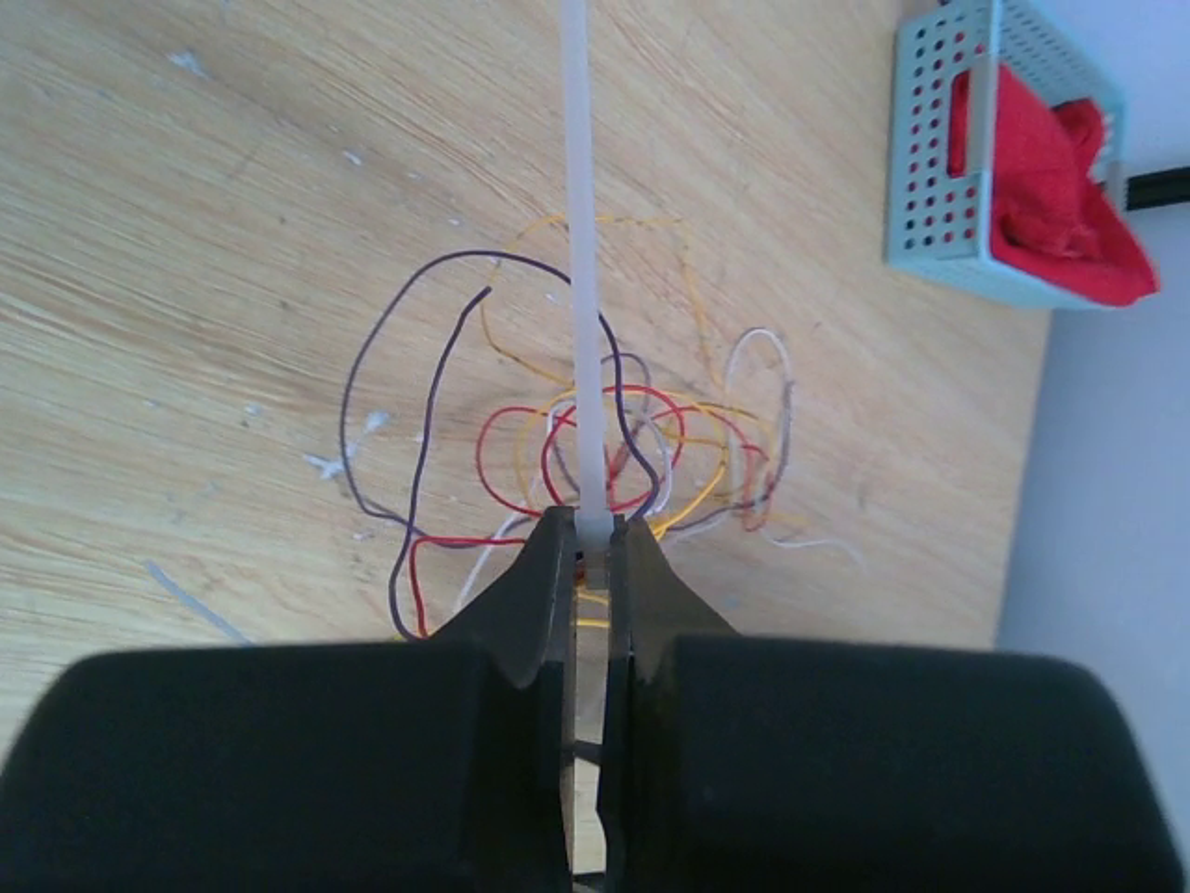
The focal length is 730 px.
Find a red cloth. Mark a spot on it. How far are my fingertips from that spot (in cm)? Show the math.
Where the fingertips would meet: pixel (565, 535), depth ≈ 15.0 cm
Red cloth: pixel (1060, 231), depth ≈ 55.1 cm
Ahead = object depth - fingertip depth = 55.1 - 15.0 = 40.1 cm
Right of the fingertips ≈ 36.2 cm
Down from the fingertips ≈ -18.4 cm
Distance = √(ahead² + right² + down²) = √(40.1² + 36.2² + (-18.4)²) = 57.1 cm
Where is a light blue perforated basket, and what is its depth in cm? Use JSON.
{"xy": [939, 214], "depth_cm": 54.0}
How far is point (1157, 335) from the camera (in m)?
0.79
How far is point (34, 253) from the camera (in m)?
0.24
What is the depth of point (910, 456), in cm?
62.4
